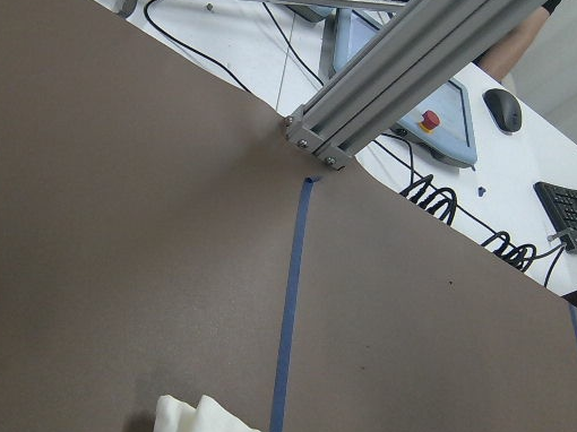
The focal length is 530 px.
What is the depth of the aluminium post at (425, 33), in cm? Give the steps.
Physical span ≈ 6.5 cm
Edge pixels: (404, 7), (457, 71)
Span in the image = √((457 − 404)² + (71 − 7)²) = 83 px
Depth = focal length × physical span / span in the image = 530 × 6.5 / 83 = 41.5 cm
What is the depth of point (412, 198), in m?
0.66
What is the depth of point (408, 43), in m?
0.40
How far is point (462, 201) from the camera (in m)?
0.84
